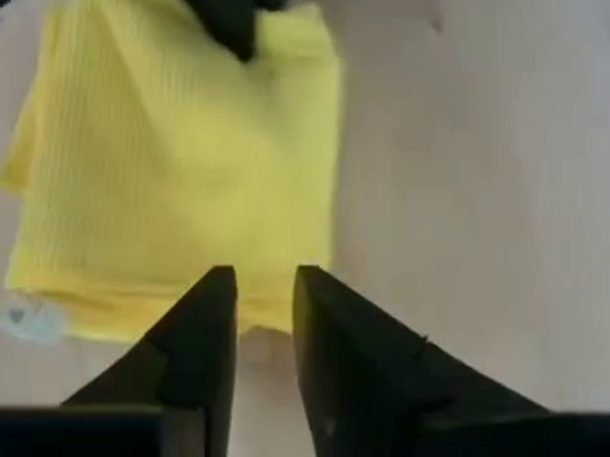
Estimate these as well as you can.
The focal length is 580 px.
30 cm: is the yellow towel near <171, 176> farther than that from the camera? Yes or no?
no
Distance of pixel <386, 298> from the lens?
19.0 cm
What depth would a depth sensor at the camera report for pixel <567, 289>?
19.0 cm
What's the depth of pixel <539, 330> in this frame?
18.9 cm
